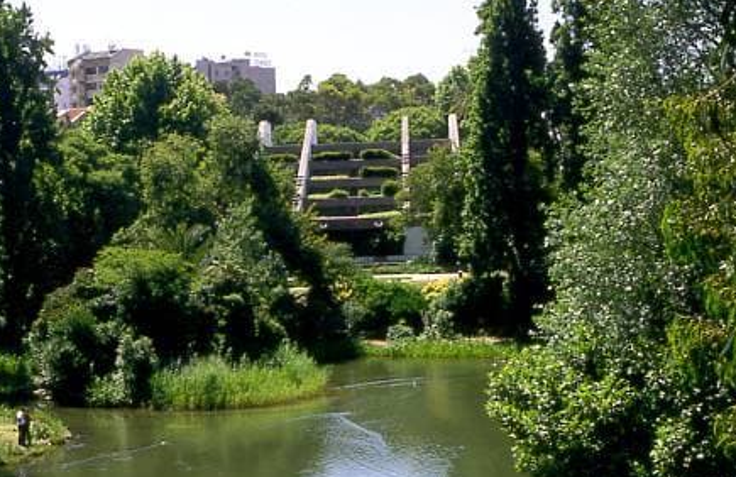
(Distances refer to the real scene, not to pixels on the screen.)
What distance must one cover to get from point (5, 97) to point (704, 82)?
29247 millimetres

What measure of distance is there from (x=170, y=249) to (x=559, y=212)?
24.7 metres

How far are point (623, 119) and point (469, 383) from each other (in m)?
23.9

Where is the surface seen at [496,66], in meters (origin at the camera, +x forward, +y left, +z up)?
(45.41, -4.26, 5.73)

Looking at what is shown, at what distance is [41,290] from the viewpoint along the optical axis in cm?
4043

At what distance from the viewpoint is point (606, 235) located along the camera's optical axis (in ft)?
48.9

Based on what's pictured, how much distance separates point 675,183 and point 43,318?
2566cm

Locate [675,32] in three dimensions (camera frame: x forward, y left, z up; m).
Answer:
(14.92, -3.32, 2.22)

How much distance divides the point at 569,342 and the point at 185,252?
2775 centimetres

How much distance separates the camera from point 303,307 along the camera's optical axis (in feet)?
144

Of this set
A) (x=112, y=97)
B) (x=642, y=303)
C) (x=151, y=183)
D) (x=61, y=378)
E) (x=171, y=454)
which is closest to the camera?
(x=642, y=303)

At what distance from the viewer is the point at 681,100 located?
702cm

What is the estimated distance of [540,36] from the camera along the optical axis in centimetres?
4617

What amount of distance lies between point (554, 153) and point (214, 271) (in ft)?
45.8

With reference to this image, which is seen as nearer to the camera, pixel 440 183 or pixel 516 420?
pixel 516 420

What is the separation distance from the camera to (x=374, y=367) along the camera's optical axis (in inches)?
1670

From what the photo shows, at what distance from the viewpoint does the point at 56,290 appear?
39.2 meters

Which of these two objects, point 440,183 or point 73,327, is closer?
point 73,327

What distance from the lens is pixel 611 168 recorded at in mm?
15298

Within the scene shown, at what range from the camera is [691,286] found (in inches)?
562

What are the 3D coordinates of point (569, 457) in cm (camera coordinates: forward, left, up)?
(1433, -216, -236)

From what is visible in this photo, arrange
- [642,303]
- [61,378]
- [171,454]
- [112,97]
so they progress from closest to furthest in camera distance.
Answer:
[642,303] < [171,454] < [61,378] < [112,97]

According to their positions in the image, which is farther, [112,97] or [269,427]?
[112,97]
